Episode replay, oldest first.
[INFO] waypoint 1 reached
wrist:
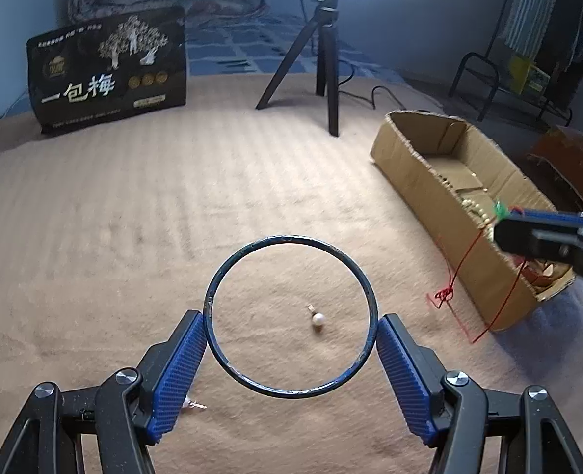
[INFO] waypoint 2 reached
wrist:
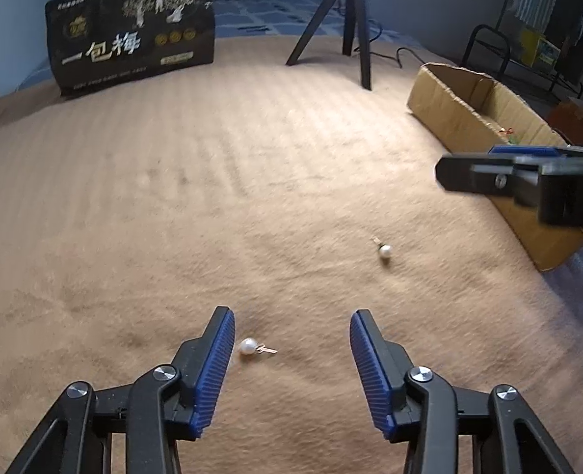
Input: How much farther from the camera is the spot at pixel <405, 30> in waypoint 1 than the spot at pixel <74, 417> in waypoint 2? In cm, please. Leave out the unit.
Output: 142.8
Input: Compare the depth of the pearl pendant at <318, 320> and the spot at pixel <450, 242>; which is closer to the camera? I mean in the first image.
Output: pearl pendant at <318, 320>
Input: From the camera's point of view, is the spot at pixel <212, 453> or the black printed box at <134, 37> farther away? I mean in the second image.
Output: black printed box at <134, 37>
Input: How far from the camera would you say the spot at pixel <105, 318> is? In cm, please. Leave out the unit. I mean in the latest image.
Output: 15.3
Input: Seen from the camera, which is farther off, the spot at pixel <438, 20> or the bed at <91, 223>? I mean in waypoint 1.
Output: spot at pixel <438, 20>
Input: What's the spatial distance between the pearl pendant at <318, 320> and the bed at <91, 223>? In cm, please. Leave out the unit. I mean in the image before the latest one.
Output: 22.0
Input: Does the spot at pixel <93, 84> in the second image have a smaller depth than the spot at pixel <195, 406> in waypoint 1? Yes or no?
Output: No
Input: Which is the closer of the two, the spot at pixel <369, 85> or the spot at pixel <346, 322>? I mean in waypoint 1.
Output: spot at pixel <346, 322>
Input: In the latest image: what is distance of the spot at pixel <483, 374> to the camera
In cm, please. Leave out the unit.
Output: 15.2
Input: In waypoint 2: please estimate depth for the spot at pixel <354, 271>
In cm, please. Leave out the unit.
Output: 19.0
